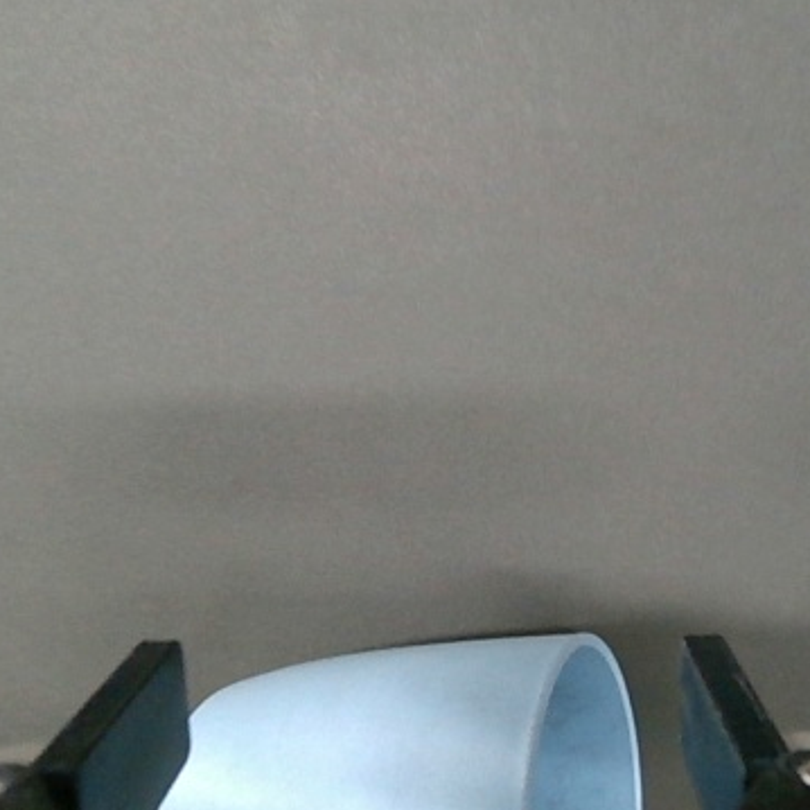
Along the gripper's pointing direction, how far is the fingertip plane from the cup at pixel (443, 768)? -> 1.3 centimeters
